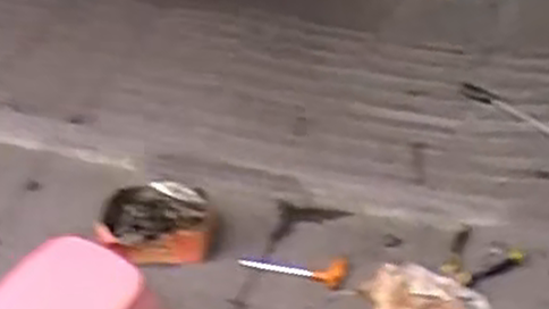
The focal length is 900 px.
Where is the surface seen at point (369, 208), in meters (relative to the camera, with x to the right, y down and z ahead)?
(0.185, 0.105, 1.750)

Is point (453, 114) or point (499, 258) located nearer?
point (499, 258)

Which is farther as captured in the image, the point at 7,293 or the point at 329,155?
the point at 329,155

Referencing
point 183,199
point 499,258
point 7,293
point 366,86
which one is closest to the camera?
point 7,293

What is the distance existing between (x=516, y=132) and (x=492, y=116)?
0.07 metres

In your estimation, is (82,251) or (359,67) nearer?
(82,251)

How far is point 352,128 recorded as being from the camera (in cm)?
197.8

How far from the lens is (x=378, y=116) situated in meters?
1.97

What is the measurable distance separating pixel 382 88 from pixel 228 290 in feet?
2.13

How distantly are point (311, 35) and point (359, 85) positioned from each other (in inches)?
7.54

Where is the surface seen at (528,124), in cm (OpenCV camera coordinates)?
(52.6, -6.2, 184.7)

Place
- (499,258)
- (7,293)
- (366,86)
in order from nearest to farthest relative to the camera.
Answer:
1. (7,293)
2. (499,258)
3. (366,86)

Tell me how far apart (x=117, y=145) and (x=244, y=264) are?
44.1 cm

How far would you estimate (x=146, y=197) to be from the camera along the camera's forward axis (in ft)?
5.88

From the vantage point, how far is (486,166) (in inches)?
71.36

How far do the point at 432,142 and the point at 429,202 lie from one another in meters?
0.18

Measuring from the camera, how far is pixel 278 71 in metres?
2.14

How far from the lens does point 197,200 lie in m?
1.82

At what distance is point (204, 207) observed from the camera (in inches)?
70.61

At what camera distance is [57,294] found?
55.68 inches

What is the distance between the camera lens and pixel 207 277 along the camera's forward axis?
168.4 cm

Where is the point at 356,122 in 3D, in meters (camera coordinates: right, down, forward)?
(0.182, -0.071, 1.981)

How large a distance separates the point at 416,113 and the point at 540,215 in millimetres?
383
